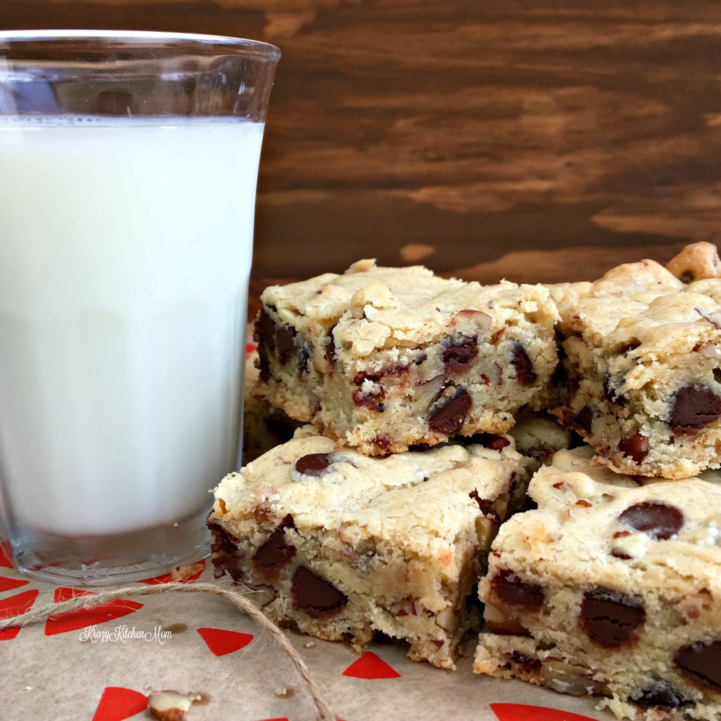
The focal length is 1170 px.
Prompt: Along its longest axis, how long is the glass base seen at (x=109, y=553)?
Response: 4.5 centimetres

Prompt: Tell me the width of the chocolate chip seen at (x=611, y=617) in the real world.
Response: 1.1 centimetres

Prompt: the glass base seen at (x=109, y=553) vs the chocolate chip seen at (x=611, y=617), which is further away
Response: the glass base

